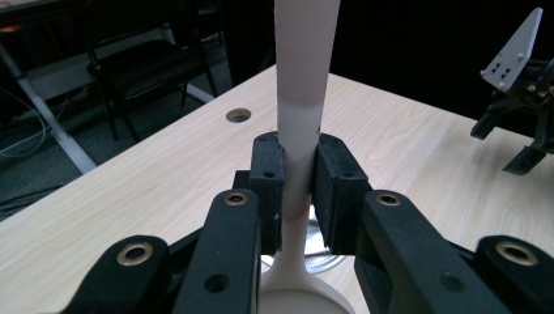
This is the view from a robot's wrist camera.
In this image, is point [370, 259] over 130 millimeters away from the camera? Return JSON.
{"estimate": false}
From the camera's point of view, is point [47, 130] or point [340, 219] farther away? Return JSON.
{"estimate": "point [47, 130]"}
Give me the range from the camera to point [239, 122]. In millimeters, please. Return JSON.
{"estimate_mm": 548}
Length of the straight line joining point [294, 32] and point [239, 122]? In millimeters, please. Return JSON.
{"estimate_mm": 484}
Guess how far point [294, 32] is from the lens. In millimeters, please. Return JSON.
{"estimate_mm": 71}
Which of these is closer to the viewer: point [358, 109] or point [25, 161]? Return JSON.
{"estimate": "point [358, 109]"}
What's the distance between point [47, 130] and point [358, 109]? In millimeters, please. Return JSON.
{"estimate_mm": 1824}
